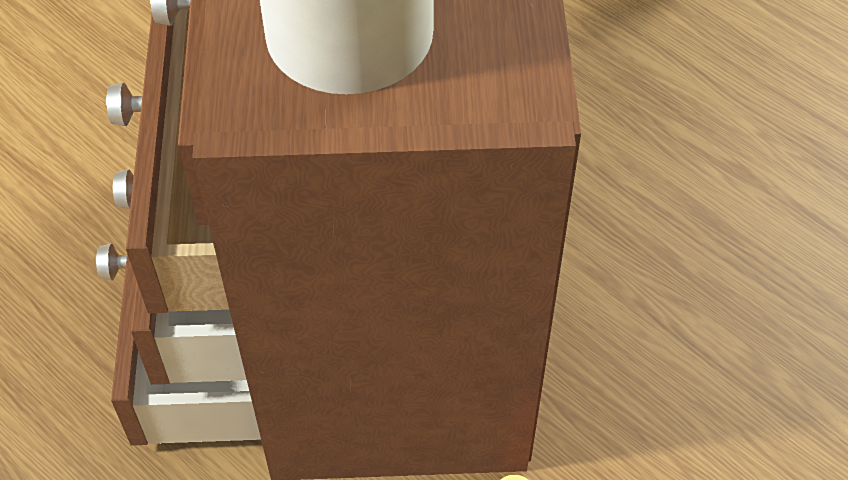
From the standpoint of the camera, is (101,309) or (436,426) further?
(101,309)

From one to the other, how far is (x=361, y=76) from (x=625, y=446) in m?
0.42

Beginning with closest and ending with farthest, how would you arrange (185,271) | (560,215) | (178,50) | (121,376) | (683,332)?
(560,215), (185,271), (178,50), (121,376), (683,332)

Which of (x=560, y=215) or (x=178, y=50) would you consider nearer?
(x=560, y=215)

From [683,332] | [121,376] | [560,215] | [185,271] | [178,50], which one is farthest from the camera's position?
[683,332]

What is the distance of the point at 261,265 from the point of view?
2.284ft

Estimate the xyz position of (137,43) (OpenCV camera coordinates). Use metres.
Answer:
(-0.257, -0.176, 1.164)

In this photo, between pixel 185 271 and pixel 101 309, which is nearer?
pixel 185 271

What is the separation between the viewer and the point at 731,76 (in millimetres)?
1140

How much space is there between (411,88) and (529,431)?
32.0 cm

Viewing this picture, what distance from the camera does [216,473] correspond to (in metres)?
0.93

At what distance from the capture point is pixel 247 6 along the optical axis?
674mm

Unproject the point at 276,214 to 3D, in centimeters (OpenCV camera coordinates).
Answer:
(-7.5, -1.3, 65.8)

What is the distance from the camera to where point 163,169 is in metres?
0.77

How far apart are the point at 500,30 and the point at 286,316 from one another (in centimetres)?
20.6

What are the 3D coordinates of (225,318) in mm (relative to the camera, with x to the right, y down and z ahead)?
(-134, 53, 877)

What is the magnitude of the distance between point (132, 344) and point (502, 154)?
14.68 inches

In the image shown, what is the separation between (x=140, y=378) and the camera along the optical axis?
889 millimetres

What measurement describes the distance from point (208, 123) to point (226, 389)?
1.179ft

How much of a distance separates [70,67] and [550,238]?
61.7 cm

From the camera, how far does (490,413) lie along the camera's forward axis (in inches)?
33.53

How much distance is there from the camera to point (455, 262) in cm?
70.1

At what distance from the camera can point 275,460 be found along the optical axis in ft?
2.95
